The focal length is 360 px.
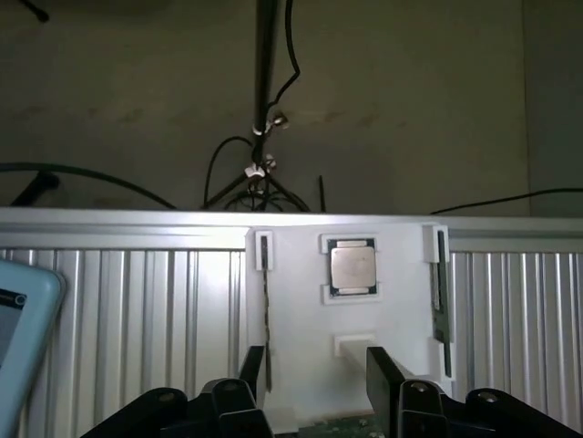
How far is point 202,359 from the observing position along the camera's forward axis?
13.04 inches

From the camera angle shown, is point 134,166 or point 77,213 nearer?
point 77,213

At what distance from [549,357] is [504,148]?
3.776 feet

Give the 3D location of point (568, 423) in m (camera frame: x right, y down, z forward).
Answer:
(0.289, 0.208, 0.370)

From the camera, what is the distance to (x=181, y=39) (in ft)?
4.017

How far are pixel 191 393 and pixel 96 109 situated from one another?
1129 mm

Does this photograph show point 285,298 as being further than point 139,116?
No

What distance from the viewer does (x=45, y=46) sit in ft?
3.829

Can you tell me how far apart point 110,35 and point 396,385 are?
143.7 cm

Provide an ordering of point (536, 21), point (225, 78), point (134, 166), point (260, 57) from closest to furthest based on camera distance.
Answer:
point (260, 57), point (134, 166), point (225, 78), point (536, 21)

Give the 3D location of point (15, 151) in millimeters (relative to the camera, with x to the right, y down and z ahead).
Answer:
(-867, -225, 1118)

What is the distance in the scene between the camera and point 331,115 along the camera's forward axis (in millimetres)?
1250

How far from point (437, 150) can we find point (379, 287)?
109.1cm

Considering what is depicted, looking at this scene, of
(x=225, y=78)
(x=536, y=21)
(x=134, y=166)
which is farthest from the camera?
(x=536, y=21)

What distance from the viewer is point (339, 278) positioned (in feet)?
1.087

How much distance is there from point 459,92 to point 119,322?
54.72 inches

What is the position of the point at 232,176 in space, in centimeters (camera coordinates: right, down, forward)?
(-19.2, -15.4, 119.0)

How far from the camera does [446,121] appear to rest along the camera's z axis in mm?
1299

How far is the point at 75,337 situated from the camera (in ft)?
1.048

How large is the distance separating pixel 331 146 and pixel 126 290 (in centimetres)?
100.6

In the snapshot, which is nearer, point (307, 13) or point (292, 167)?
point (292, 167)

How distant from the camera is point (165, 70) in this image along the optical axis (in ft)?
3.956

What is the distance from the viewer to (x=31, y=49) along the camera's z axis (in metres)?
1.161
